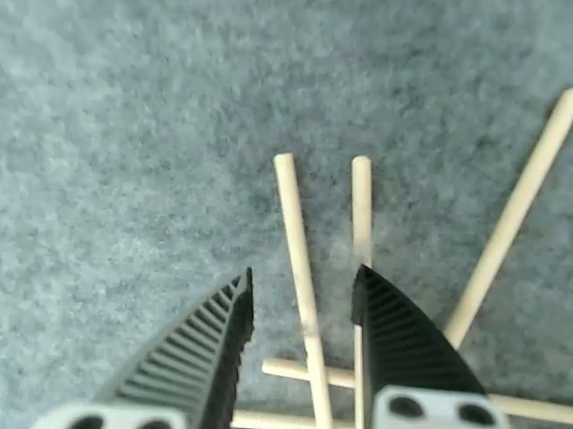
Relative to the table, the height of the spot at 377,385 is 59 millimeters.
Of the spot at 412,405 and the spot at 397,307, the spot at 397,307 is lower.
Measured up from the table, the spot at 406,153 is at 0 millimeters.
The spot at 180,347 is 48 millimeters above the table.
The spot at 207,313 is 35 millimeters above the table.
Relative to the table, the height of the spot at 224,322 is 39 millimeters.
